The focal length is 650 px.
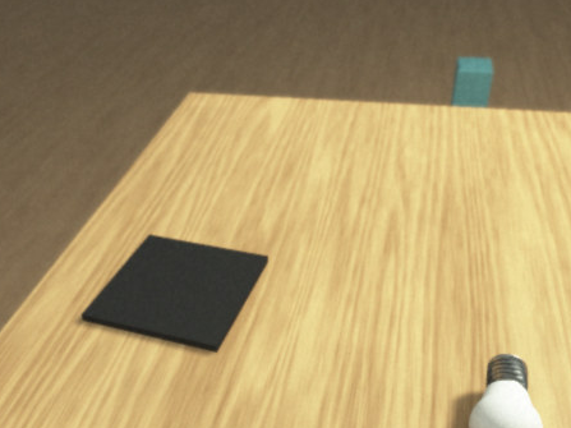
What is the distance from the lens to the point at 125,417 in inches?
9.22

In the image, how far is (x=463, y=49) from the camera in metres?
2.690

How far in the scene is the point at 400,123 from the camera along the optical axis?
1.437ft

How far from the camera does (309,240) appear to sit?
327 mm

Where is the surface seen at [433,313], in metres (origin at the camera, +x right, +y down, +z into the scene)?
(0.063, 0.043, 0.281)

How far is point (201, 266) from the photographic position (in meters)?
0.304

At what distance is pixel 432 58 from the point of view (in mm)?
2616

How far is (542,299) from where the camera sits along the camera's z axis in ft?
0.944

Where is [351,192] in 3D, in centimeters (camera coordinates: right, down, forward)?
(3.6, -1.2, 36.6)

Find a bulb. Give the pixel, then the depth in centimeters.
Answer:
(506, 413), 20.8 centimeters

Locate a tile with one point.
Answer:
(178, 291)

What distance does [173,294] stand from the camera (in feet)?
0.943
